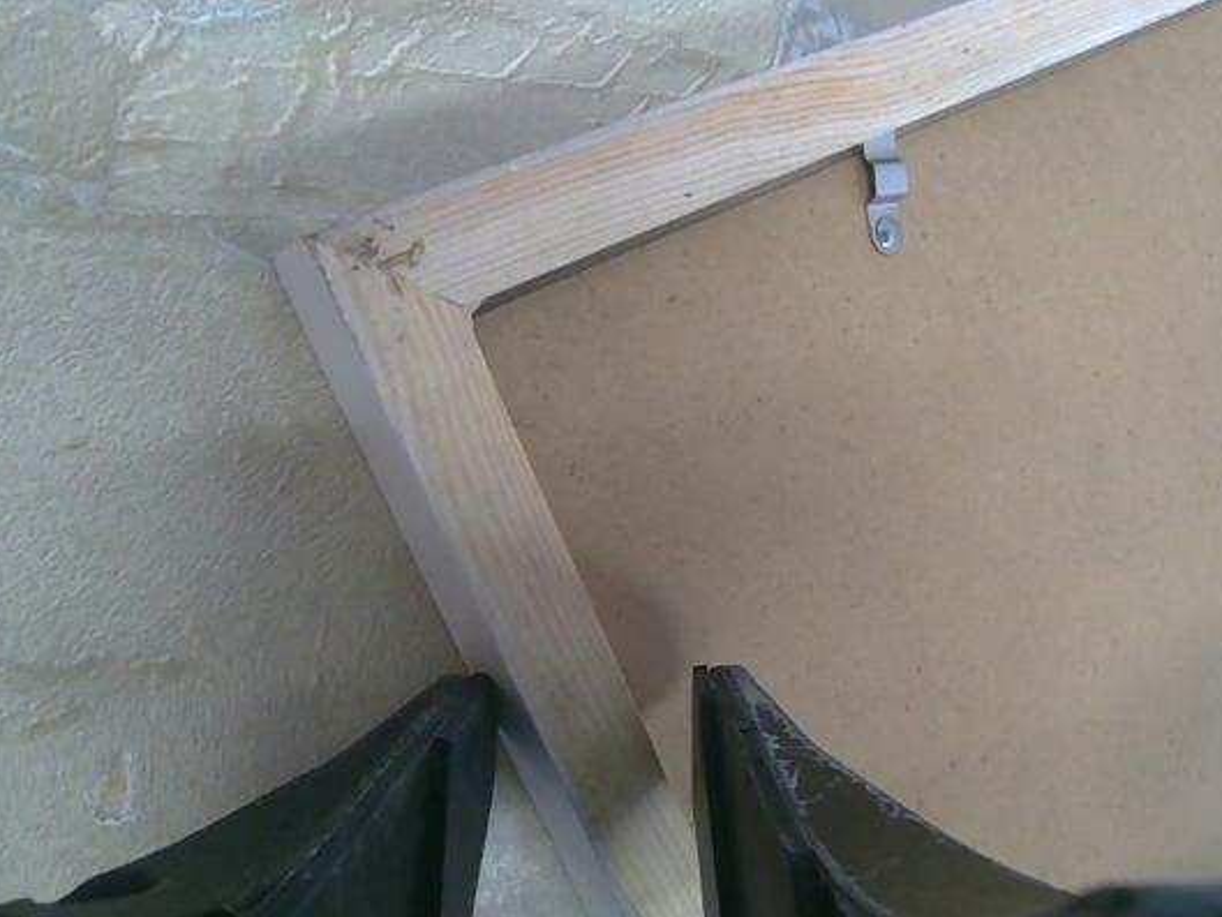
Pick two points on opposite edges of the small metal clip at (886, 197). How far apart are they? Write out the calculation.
Actual size ≈ 2.1 cm
Edge pixels: (882, 132), (891, 254)
Size in the image = √((891 − 882)² + (254 − 132)²) = 122 px
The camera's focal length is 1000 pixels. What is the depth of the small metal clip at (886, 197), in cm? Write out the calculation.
Depth = focal length × actual size ÷ size in the image = 1000 × 2.1 ÷ 122 = 17.2 cm
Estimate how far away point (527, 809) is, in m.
0.159
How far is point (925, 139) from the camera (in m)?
0.182
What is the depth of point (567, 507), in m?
0.154
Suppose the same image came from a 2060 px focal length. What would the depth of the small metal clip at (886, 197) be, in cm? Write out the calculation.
Depth = focal length × actual size ÷ size in the image = 2060 × 2.1 ÷ 122 = 35.5 cm
